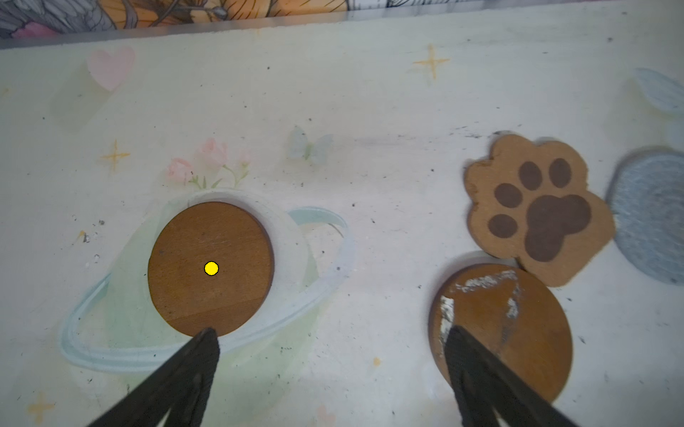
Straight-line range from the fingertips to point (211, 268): 15.5 centimetres.
